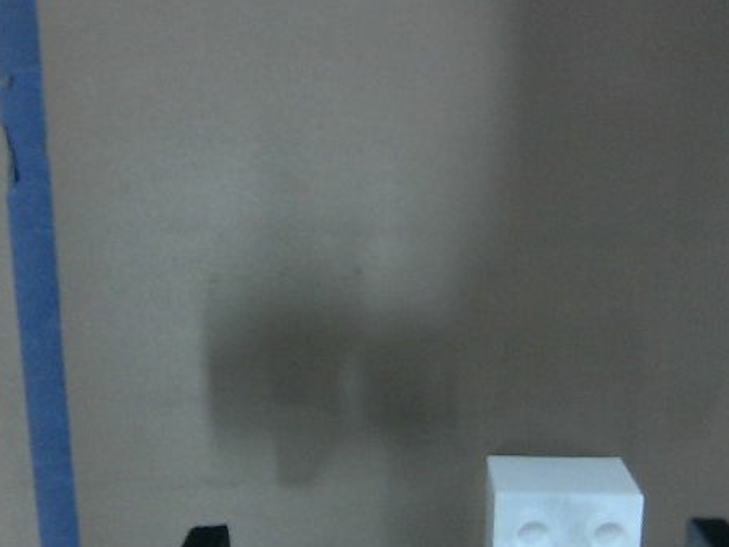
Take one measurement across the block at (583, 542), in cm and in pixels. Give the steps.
Physical size ≈ 3.3 cm
Opposite edges: (485, 541), (642, 544)
Size in pixels = √((642 − 485)² + (544 − 541)²) = 157 px
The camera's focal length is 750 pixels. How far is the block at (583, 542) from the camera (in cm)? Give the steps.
Distance = focal length × physical size / size in pixels = 750 × 3.3 / 157 = 15.8 cm
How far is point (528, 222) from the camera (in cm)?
16.8
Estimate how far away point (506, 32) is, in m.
0.161
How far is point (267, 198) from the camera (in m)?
0.168
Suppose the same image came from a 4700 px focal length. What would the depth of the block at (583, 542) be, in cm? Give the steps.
Distance = focal length × physical size / size in pixels = 4700 × 3.3 / 157 = 98.8 cm
